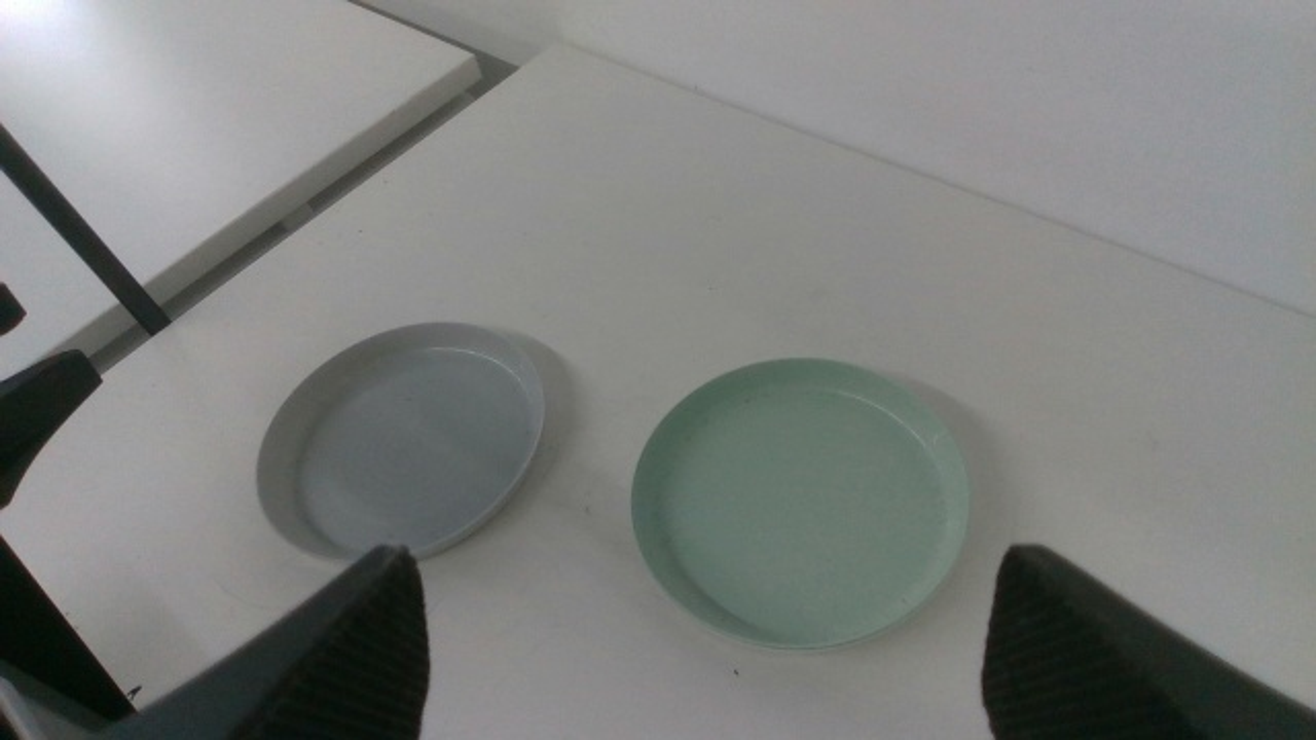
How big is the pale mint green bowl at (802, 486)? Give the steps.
Real span ≈ 18.5 cm
Opposite edges: (632, 504), (969, 504)
Span in the image = 969 − 632 = 337 px
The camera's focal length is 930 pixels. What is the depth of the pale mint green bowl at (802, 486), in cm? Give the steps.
Distance = focal length × real span / span in the image = 930 × 18.5 / 337 = 51.1 cm
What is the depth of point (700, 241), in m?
0.676
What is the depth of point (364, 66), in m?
0.891
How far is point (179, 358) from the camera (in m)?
0.686
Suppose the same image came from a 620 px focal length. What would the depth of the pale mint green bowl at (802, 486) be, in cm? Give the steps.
Distance = focal length × real span / span in the image = 620 × 18.5 / 337 = 34.0 cm
